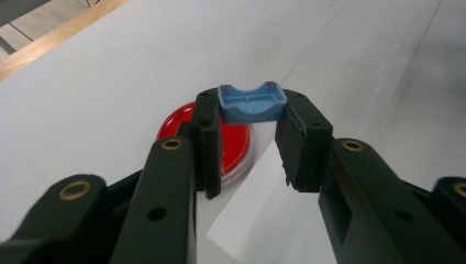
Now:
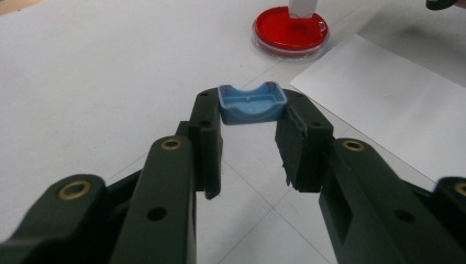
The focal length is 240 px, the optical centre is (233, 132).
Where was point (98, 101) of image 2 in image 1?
out of view
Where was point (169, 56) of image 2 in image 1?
hidden
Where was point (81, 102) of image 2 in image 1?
out of view
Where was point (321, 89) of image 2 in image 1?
[250, 237]
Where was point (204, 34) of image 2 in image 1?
[101, 161]
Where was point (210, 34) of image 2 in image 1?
[108, 160]
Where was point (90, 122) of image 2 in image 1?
out of view
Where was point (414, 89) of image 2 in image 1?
hidden
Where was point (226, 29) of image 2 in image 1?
[129, 145]
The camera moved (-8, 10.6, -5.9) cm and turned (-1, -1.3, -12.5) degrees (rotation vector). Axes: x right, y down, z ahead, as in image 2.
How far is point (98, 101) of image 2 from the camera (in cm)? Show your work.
Match in image 1: out of view, so can't triangulate
Estimated depth ~ 21.2 cm
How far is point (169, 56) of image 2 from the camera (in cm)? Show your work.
Match in image 1: hidden, so can't triangulate
Estimated depth ~ 24.7 cm
